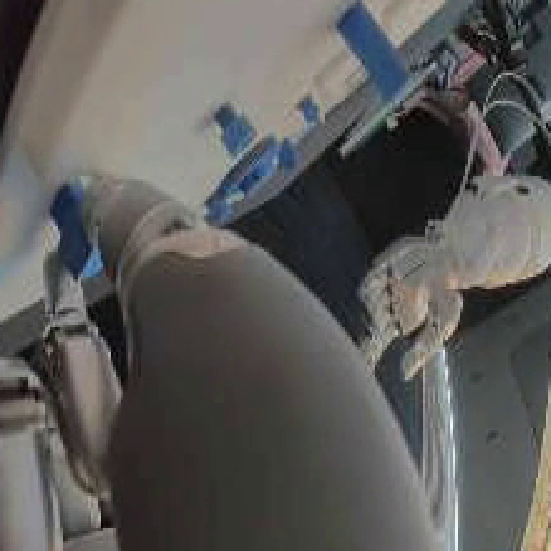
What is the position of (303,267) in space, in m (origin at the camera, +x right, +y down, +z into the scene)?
(0.128, -0.028, 1.603)

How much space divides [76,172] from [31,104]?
2.4 cm

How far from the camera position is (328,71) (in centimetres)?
23.9

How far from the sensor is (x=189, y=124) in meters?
0.121

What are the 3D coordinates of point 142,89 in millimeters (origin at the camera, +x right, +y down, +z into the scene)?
(-31, -39, 79)

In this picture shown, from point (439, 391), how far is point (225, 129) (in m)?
2.894

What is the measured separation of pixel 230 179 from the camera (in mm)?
280

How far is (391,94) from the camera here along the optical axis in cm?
14.3

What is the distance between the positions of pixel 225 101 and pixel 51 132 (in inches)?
2.98

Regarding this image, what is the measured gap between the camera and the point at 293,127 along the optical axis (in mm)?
324

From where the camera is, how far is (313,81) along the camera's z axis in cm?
24.5

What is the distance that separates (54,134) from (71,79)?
0.013 metres

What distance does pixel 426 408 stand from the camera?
8.156 ft

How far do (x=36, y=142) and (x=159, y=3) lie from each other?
4.0cm

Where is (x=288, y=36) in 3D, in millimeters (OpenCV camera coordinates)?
(9, -71, 121)

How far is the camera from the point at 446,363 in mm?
2817

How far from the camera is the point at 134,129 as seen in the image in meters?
0.092
